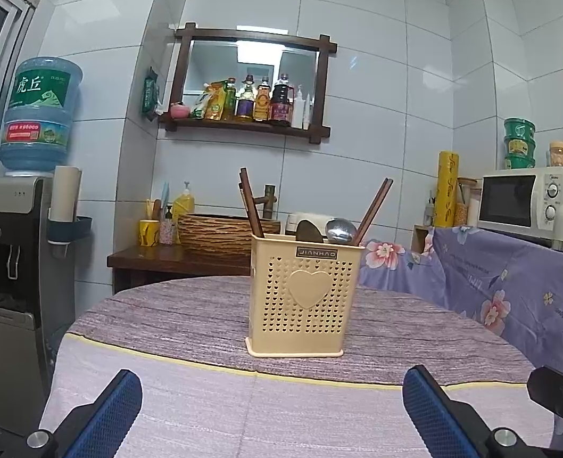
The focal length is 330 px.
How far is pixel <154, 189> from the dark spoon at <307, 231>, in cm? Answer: Around 117.4 cm
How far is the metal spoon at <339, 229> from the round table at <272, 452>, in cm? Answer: Around 32.4 cm
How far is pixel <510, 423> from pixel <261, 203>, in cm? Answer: Around 121.6 cm
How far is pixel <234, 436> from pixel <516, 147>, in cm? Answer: Around 137.6 cm
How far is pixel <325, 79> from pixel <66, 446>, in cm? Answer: Around 162.1 cm
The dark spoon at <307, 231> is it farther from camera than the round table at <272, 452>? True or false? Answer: True
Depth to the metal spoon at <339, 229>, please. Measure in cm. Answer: Around 47.3 cm
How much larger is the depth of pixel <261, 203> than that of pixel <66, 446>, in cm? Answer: Around 131.6 cm
